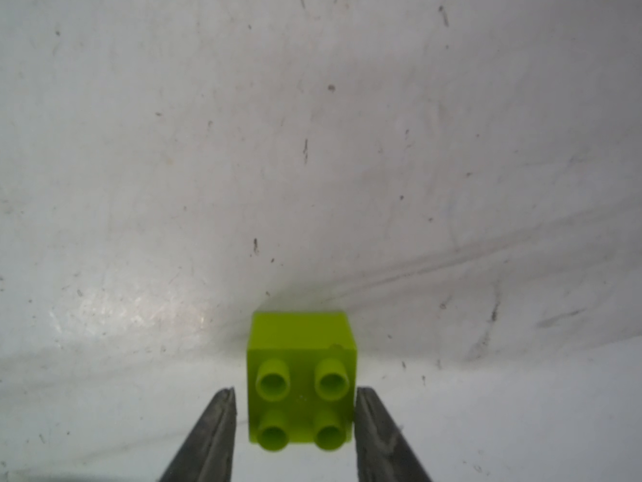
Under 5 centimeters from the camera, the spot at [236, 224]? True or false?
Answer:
False
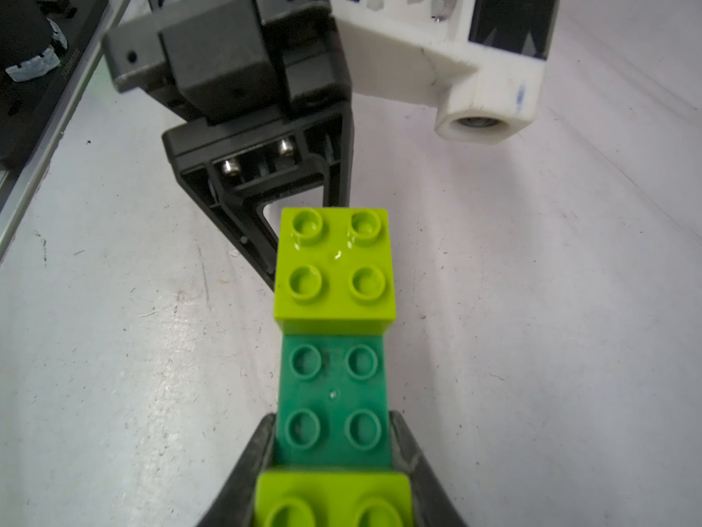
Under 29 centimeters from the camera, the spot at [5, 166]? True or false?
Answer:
True
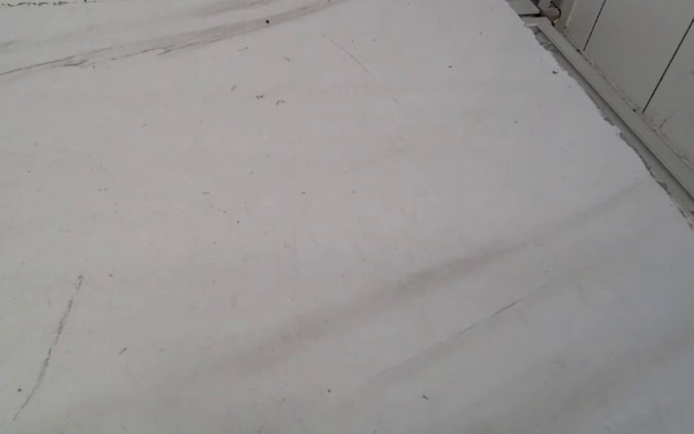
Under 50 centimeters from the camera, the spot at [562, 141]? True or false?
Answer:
True
